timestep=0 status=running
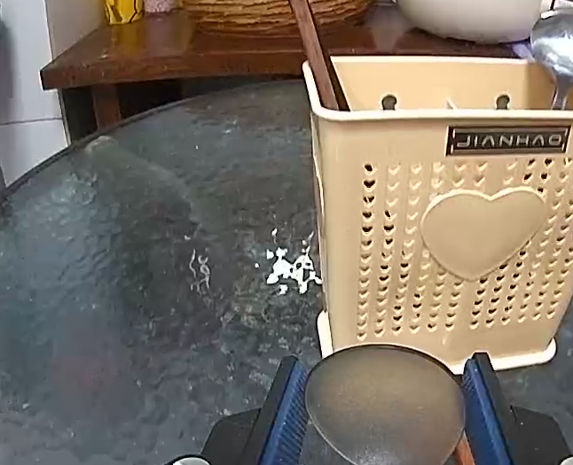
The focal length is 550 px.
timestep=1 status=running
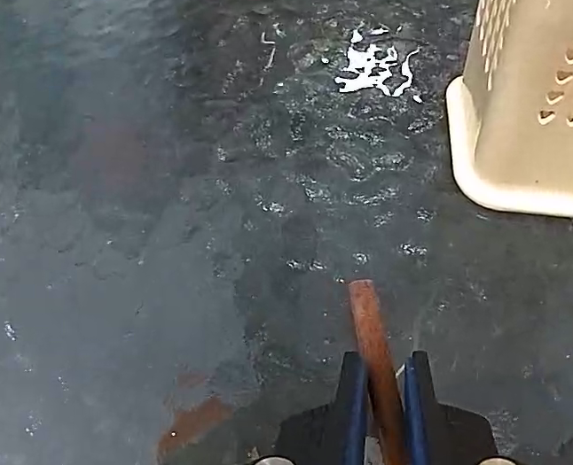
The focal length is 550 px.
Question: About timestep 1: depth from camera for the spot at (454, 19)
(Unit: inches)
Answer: 8.9

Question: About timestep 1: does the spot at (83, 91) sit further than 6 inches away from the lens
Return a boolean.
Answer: true

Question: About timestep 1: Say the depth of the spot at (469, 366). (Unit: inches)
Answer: 5.3

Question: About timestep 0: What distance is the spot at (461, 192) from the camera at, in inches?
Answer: 8.3

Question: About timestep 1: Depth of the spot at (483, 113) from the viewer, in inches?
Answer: 5.8

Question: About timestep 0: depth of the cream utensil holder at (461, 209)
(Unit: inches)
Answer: 8.4

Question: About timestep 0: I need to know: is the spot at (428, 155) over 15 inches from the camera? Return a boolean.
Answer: false

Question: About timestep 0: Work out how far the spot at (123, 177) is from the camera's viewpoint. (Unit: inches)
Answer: 19.4

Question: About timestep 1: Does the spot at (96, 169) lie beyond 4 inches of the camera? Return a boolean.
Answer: true

